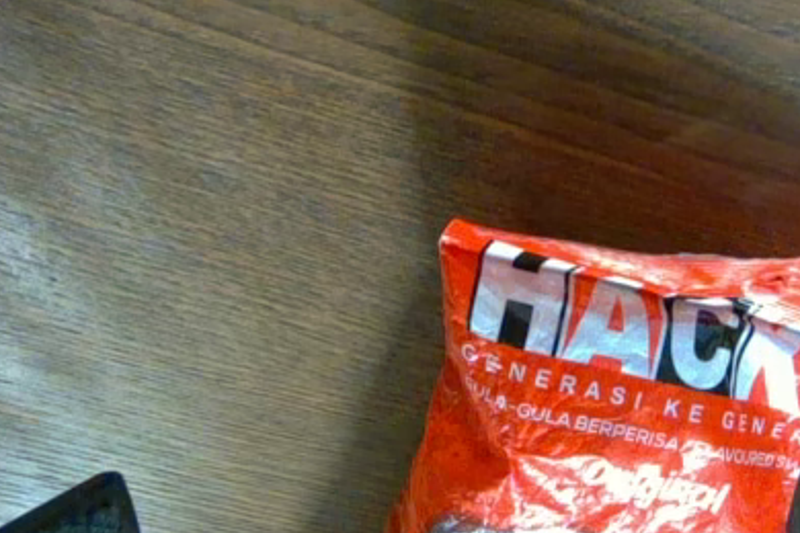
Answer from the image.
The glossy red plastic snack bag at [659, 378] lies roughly 0.049 metres from the fingertips.
